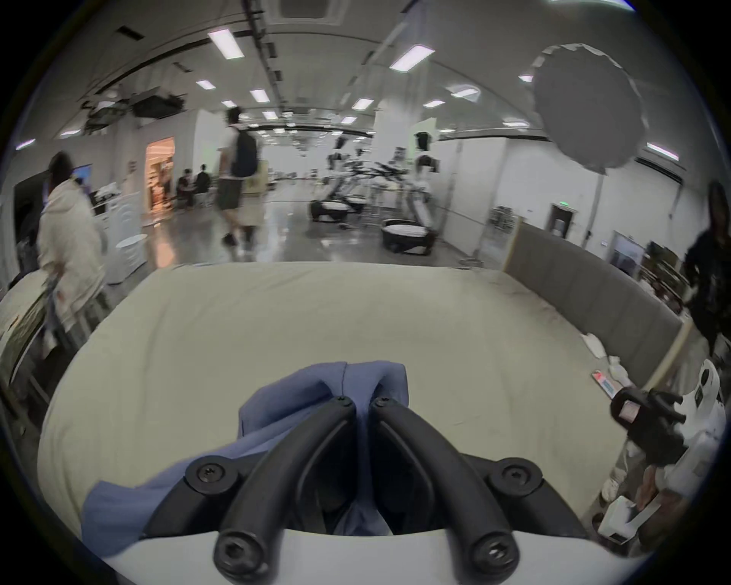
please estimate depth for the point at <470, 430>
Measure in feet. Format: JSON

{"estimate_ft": 1.1}

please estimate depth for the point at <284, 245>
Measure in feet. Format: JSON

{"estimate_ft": 8.6}

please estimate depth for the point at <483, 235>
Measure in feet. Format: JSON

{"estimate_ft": 8.5}

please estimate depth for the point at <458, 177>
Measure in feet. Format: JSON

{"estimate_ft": 9.6}

